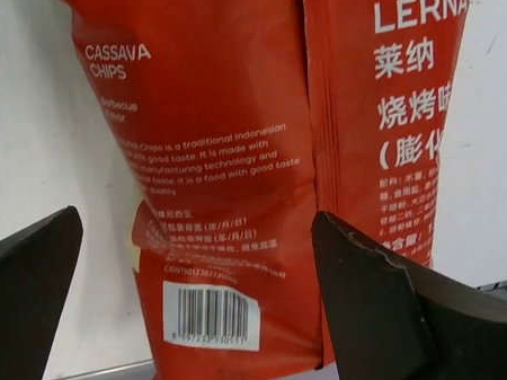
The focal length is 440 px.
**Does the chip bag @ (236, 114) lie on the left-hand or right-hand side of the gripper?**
right

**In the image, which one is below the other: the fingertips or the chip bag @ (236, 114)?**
the fingertips

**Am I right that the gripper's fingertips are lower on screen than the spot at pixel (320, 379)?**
no

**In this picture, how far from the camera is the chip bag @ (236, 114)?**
5.8 inches

